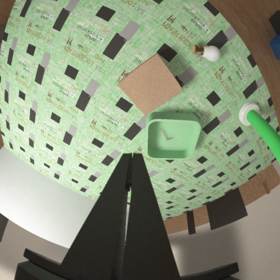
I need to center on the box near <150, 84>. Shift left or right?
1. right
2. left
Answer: 1
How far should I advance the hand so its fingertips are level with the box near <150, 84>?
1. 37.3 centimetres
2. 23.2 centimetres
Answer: 2
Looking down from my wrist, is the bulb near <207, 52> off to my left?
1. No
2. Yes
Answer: 1
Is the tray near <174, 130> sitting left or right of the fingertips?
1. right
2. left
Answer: 1
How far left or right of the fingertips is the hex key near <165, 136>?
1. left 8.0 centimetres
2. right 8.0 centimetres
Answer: 2
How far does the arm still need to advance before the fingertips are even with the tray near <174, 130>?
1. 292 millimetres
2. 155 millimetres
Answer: 1
